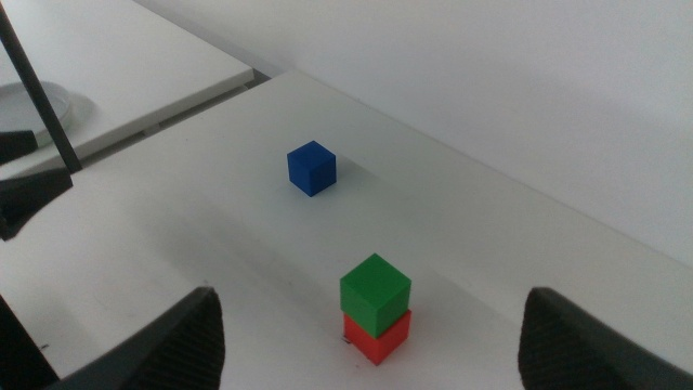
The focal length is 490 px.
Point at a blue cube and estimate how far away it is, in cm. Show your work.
Location: (311, 158)
Endpoints: (291, 179), (335, 156)
Span in the image = √((335 − 291)² + (179 − 156)²) = 50 px
Real span ≈ 7.4 cm
Depth = focal length × real span / span in the image = 490 × 7.4 / 50 = 72.5 cm
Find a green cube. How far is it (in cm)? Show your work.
Location: (374, 286)
Endpoints: (352, 271), (399, 318)
Span in the image = √((399 − 352)² + (318 − 271)²) = 66 px
Real span ≈ 6.6 cm
Depth = focal length × real span / span in the image = 490 × 6.6 / 66 = 49.0 cm
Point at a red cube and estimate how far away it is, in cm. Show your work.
Location: (379, 347)
Endpoints: (349, 340), (407, 336)
Span in the image = √((407 − 349)² + (340 − 336)²) = 58 px
Real span ≈ 6.2 cm
Depth = focal length × real span / span in the image = 490 × 6.2 / 58 = 52.4 cm
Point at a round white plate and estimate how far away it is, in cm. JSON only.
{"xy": [20, 118], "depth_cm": 80.1}
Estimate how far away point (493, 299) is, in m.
0.573
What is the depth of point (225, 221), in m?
0.657
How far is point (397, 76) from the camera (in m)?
0.786
